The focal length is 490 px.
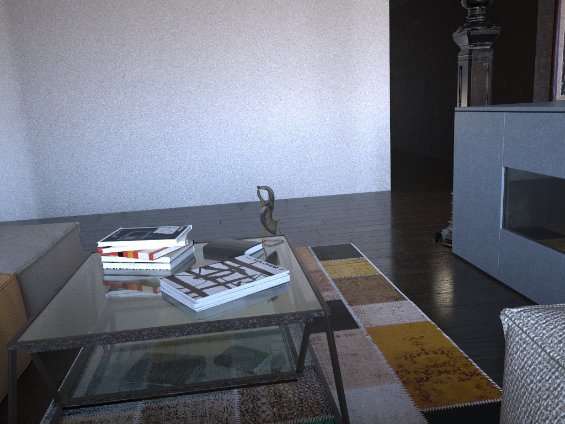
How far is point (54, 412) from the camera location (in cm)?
153

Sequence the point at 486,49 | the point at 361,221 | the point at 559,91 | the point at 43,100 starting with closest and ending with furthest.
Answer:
the point at 486,49 → the point at 361,221 → the point at 43,100 → the point at 559,91

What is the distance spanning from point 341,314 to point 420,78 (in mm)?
6380

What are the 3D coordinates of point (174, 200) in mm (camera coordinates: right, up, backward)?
(-1037, 139, -4705)

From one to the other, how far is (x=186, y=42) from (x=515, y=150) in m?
3.21

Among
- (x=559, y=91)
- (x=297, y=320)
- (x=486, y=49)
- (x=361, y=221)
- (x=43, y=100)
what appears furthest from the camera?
(x=559, y=91)

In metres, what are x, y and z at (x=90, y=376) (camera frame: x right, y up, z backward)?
(-0.54, -0.45, -1.37)

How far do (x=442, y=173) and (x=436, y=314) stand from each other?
4109mm

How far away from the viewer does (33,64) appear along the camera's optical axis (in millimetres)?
4294

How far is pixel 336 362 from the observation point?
1219 millimetres

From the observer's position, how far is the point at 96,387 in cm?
131

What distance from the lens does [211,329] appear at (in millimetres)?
1199

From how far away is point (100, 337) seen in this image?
1139 millimetres

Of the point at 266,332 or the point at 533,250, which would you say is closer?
the point at 266,332

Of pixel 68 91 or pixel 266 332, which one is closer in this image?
pixel 266 332

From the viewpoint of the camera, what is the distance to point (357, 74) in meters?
4.68

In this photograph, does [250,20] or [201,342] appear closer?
[201,342]

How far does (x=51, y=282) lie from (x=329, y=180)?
3.16 meters

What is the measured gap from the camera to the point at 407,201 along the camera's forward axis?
173 inches

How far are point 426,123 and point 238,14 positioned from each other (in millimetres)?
4104

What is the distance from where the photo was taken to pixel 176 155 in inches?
182

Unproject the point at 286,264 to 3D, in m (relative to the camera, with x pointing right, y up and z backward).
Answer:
(0.01, -0.16, -1.58)

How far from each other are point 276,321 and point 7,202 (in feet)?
13.6
